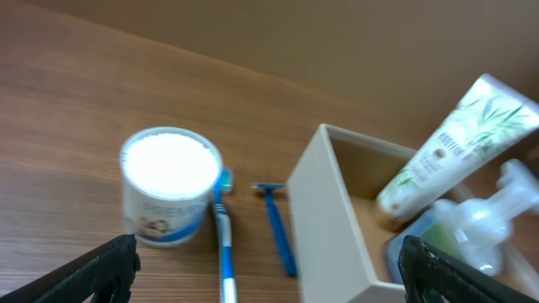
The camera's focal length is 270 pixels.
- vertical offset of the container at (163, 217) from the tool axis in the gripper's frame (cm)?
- It's 7.2 cm down in the gripper's frame.
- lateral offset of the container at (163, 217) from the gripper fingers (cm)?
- Roughly 8.5 cm left for the container at (163, 217).
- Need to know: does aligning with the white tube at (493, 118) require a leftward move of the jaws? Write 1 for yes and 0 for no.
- 0
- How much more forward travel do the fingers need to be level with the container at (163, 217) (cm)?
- Roughly 10.3 cm.
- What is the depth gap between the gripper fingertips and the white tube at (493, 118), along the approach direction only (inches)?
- Approximately 7.4 in.
